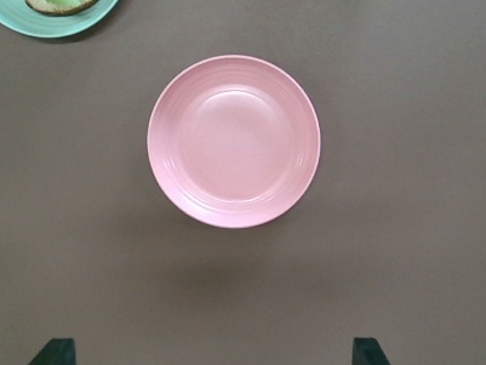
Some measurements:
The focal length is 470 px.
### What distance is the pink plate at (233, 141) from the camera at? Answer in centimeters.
56.1 cm.

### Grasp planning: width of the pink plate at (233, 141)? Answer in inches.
Maybe 7.9 in.

